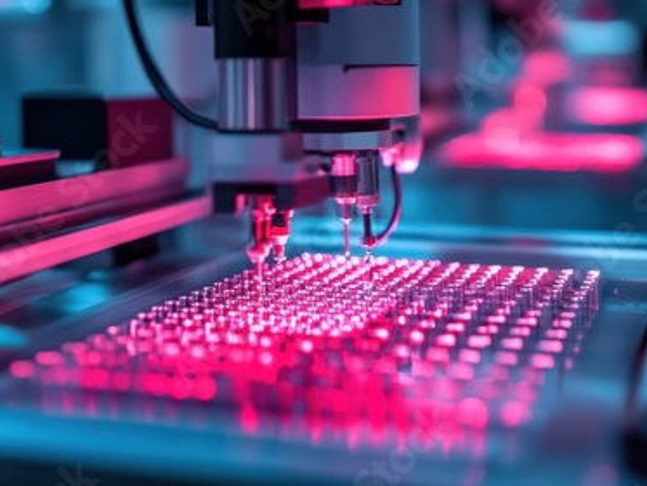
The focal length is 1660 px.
Before I do anything, I need to know how wide the cable at [396, 209] is. Reply in plain English. -> 0.4 cm wide.
What depth does the camera see the cable at [396, 209] at? Reply in plain English. -> I'd say 84.1 cm.
